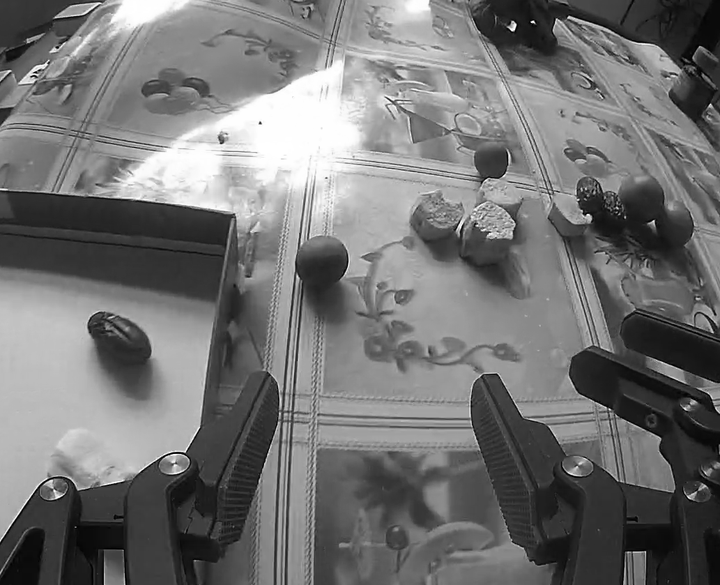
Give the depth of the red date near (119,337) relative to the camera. around 14.6 centimetres
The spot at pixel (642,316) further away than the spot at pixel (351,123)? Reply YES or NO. NO
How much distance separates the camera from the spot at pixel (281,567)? around 13.0 centimetres
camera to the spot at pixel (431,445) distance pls around 16.2 centimetres
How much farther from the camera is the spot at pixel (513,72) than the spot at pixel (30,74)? around 10.7 centimetres
